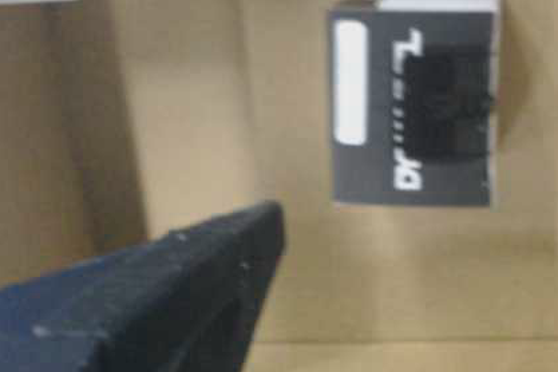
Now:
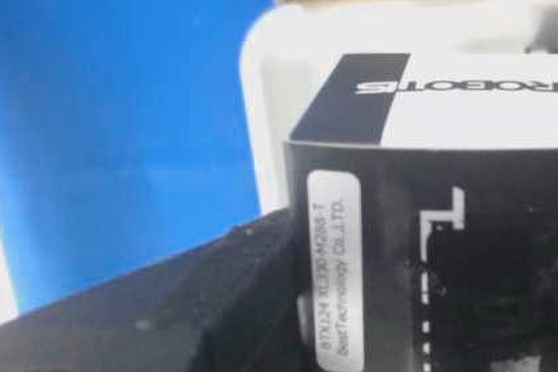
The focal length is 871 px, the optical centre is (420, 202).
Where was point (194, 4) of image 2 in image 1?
out of view
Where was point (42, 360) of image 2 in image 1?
out of view
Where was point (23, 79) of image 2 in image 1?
out of view
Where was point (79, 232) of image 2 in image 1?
out of view
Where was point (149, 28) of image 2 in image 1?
out of view
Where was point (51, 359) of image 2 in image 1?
out of view
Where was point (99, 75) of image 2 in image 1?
out of view
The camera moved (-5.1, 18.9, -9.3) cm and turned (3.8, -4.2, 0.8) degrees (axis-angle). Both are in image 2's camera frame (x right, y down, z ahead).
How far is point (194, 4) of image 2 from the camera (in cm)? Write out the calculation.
Same point in image 1: out of view, so can't triangulate
Estimated depth ≈ 45.0 cm
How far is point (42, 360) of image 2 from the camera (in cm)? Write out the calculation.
Same point in image 1: out of view, so can't triangulate
Estimated depth ≈ 8.4 cm
